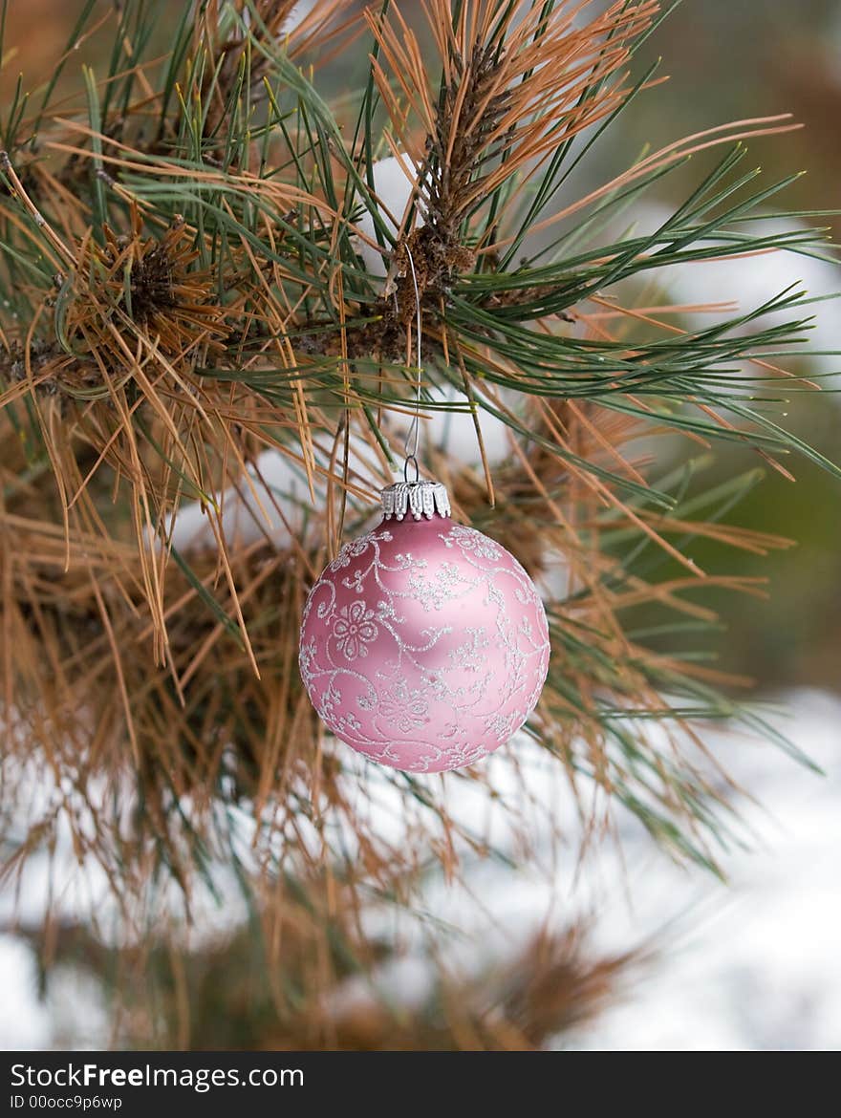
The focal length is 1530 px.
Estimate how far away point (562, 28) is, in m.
0.351
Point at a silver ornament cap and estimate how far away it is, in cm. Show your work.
Position in the image: (415, 500)
Edges: (380, 501), (448, 499)
Size in the image = √((448 - 380)² + (501 - 499)²) = 68 px
Real size ≈ 1.8 cm
Depth = focal length × real size / size in the image = 1530 × 1.8 / 68 = 40.5 cm
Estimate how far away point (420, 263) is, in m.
0.363
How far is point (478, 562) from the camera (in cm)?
38.3
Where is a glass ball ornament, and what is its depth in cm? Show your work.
Position in the image: (424, 637)
Edges: (415, 481), (433, 771)
Size in the image = √((433 - 415)² + (771 - 481)²) = 291 px
Real size ≈ 7.2 cm
Depth = focal length × real size / size in the image = 1530 × 7.2 / 291 = 37.9 cm
